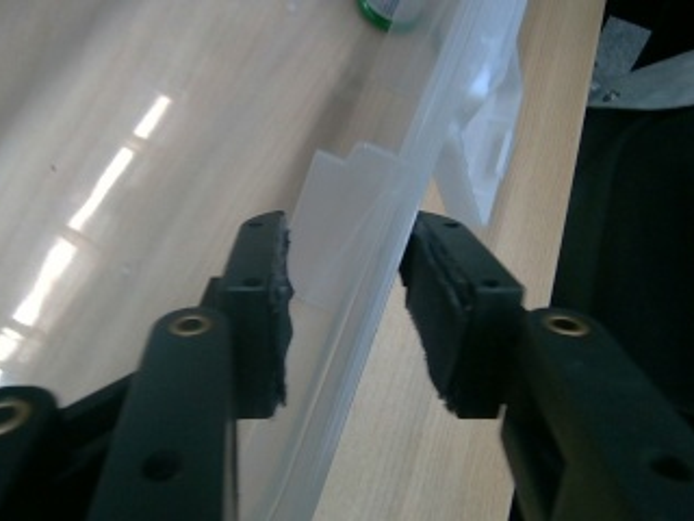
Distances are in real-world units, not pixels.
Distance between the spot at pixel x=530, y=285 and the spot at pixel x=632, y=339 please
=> 46 mm
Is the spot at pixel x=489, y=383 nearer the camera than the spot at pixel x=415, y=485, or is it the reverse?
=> The spot at pixel x=489, y=383
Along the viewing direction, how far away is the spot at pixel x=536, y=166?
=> 246 mm
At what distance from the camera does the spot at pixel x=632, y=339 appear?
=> 208 mm
